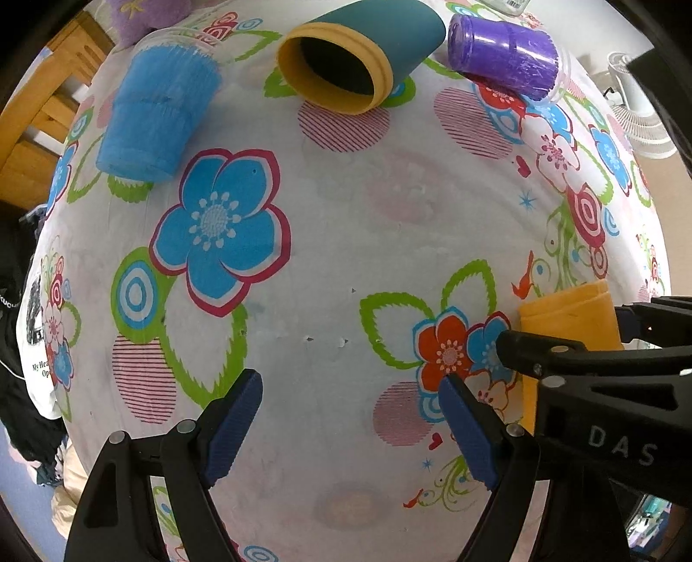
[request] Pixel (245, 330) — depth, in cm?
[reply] 12.8 centimeters
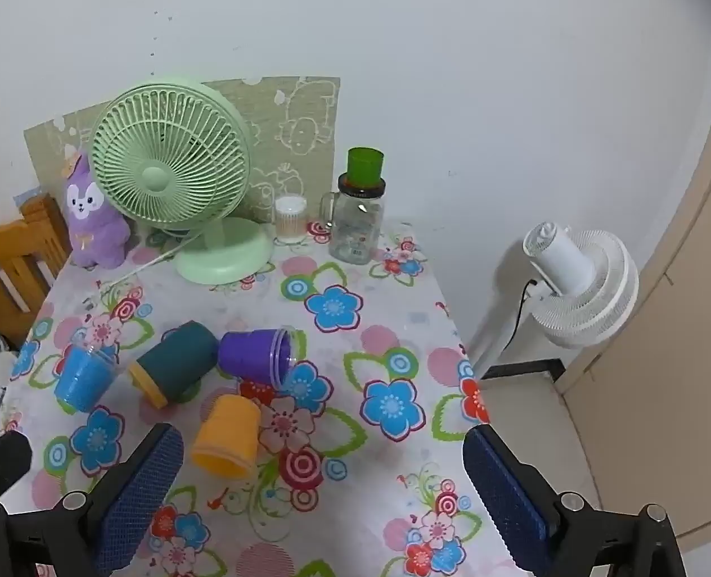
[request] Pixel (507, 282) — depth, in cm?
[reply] 92.2 centimeters
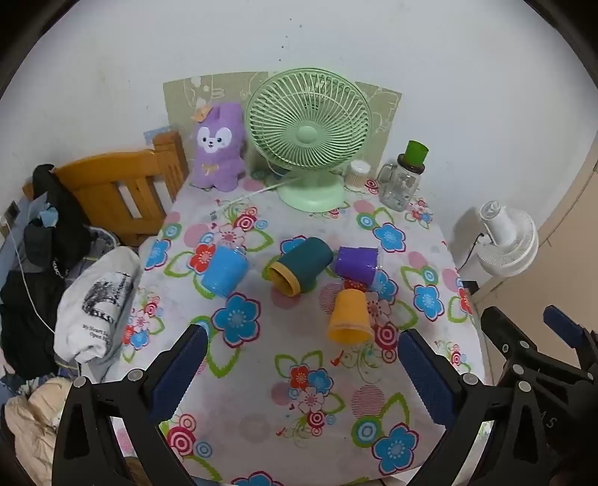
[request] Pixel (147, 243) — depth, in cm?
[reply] 67.0 centimeters
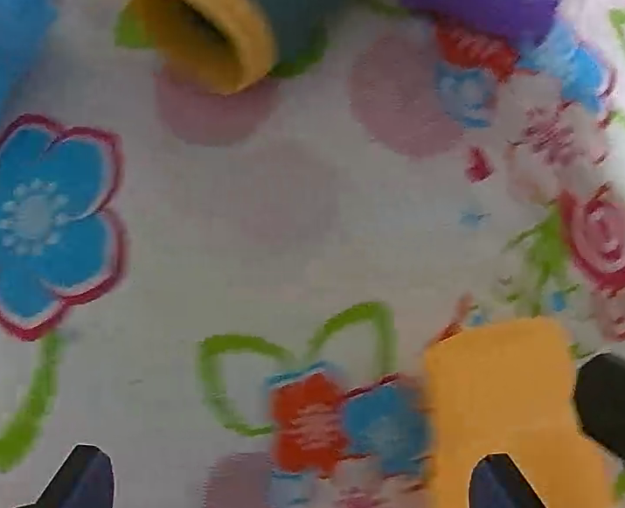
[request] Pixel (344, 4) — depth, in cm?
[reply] 25.6 centimeters
